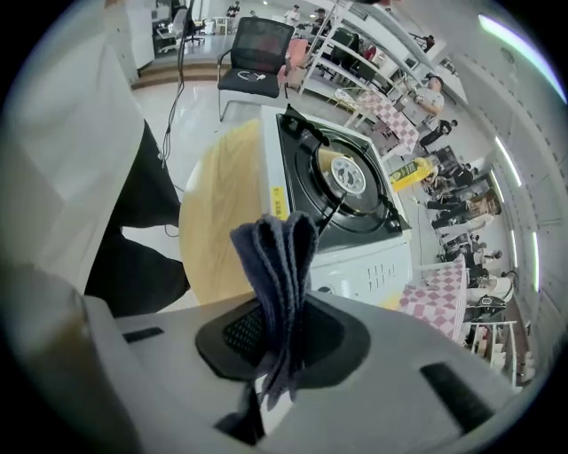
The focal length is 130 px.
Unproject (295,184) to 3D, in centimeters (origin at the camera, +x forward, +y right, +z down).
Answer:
(15.1, 1.3, -4.4)

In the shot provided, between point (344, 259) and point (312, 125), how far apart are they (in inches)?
7.20

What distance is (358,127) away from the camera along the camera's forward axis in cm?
194.5

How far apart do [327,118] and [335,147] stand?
2168 mm

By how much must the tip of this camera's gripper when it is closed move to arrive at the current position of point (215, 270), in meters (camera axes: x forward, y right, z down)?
(0.070, -0.094, 0.016)

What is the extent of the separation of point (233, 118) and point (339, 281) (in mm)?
1656

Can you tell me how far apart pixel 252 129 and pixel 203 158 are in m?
0.119

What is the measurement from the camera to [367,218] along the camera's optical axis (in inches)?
6.87

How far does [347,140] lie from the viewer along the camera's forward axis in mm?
211

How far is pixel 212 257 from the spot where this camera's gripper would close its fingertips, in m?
0.123

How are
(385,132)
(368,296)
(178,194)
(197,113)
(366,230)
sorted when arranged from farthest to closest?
1. (385,132)
2. (197,113)
3. (178,194)
4. (366,230)
5. (368,296)

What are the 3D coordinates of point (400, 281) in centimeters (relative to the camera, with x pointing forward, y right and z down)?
(16.6, 18.9, 9.6)

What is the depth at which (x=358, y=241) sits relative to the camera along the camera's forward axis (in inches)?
6.26

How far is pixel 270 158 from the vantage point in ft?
0.494

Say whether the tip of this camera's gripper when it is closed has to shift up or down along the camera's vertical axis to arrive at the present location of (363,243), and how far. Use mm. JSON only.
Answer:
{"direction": "up", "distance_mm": 26}

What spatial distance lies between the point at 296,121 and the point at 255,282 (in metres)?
0.218

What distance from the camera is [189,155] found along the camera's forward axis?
90.6 centimetres

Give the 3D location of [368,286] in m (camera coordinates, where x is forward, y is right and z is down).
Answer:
(0.145, 0.107, 0.082)

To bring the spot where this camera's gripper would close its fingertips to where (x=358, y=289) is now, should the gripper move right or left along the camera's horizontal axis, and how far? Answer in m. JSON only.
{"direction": "right", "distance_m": 0.095}

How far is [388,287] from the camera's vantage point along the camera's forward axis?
0.509ft

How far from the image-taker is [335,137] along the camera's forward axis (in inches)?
7.88

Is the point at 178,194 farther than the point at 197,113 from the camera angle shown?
No

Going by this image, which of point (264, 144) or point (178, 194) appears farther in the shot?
point (178, 194)

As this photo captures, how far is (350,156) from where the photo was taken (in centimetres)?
20.5

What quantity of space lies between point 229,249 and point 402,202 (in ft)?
8.409

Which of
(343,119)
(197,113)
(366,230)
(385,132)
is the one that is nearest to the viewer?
(366,230)
